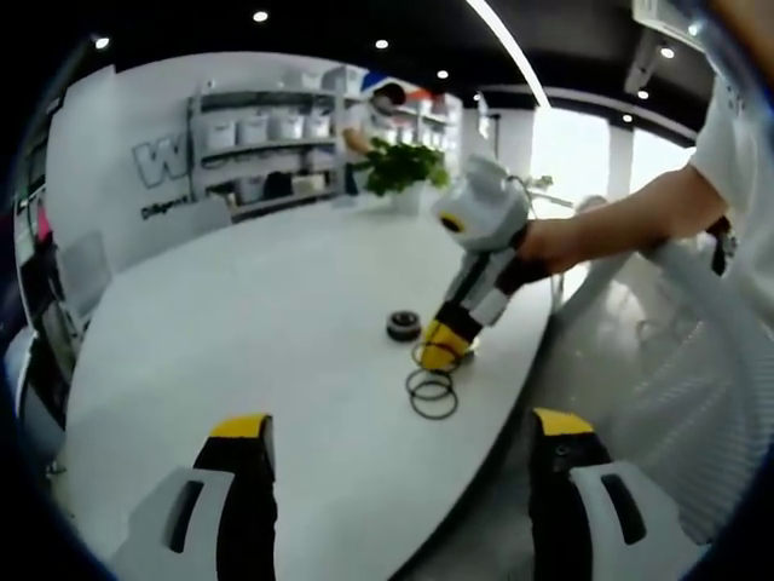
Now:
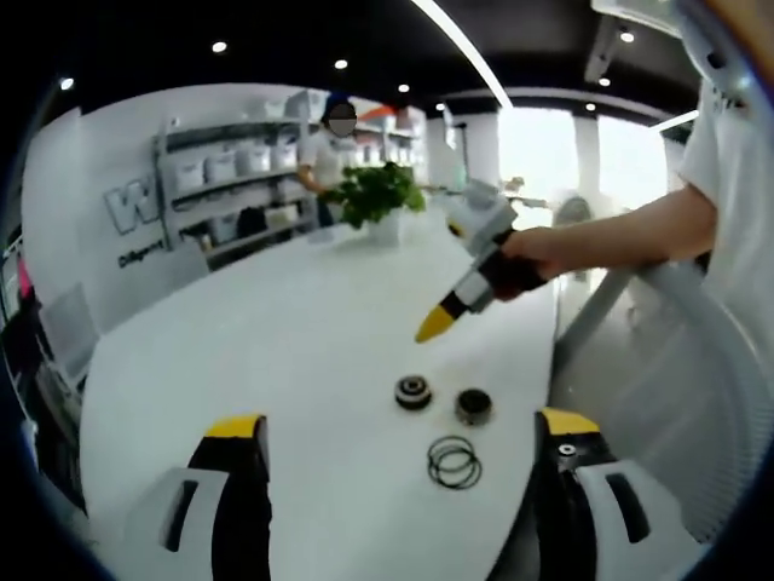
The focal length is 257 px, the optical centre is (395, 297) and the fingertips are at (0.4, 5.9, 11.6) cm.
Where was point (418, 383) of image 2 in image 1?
[410, 317]
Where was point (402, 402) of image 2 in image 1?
[392, 332]
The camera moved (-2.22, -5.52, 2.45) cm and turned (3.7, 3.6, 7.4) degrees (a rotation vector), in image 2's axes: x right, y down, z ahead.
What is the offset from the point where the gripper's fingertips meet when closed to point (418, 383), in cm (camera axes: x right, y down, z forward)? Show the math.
Same point in image 1: (410, 317)
Lens distortion: too large to triangulate
Depth ≈ 28.1 cm
Right of the camera ≈ 2.7 cm
Down from the camera ≈ 9.9 cm
Offset = (right, down, depth) - fingertips = (2.7, 9.9, 28.1) - (0.4, 5.9, 11.6) = (2.3, 4.0, 16.5) cm
Would closing now pinch that exact spot? no
